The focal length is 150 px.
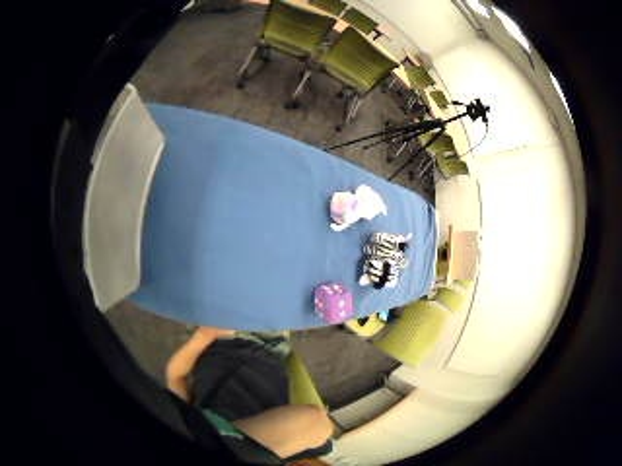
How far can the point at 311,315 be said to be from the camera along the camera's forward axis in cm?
34.3

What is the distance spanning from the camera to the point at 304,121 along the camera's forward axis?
3.697 feet

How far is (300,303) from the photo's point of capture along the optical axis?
32.9 cm

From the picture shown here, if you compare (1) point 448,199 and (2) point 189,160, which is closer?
(2) point 189,160

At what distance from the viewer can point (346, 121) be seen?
121.8 centimetres

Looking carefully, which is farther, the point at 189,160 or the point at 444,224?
the point at 444,224

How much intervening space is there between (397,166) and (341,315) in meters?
2.007

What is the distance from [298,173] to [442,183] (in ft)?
10.236

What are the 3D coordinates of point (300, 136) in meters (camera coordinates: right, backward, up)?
(-0.130, -1.112, 0.736)

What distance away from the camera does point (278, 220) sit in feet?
1.008

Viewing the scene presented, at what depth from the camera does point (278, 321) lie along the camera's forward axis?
0.300 metres

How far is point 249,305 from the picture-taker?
0.270 m

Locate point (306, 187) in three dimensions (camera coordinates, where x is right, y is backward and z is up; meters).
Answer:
(-0.023, -0.339, 0.087)

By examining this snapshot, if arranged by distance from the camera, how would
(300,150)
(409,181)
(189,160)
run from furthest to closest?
(409,181) > (300,150) > (189,160)

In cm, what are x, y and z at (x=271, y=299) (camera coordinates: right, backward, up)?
(-9.9, -29.4, -16.8)

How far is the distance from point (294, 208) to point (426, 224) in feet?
2.270

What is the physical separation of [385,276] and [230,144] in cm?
48.9

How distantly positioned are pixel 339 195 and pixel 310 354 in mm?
1666

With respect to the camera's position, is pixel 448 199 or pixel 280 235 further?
pixel 448 199

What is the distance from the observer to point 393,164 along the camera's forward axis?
1.667 metres

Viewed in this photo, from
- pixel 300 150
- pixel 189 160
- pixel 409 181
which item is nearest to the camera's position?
pixel 189 160

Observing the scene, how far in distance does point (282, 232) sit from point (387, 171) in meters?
1.724

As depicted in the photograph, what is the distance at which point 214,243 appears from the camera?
0.245 metres
